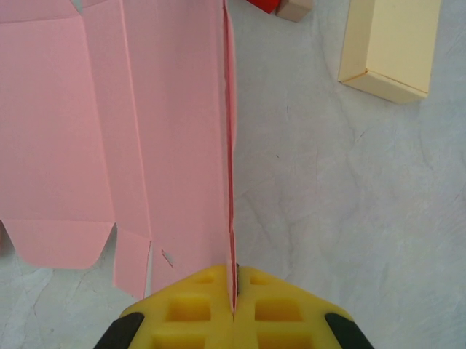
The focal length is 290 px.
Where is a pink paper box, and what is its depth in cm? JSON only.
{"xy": [119, 99], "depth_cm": 17.7}
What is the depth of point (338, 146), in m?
0.361
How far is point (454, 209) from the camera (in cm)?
43.3
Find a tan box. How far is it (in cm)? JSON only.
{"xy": [389, 46], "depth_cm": 33.5}
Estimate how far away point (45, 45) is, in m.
0.186
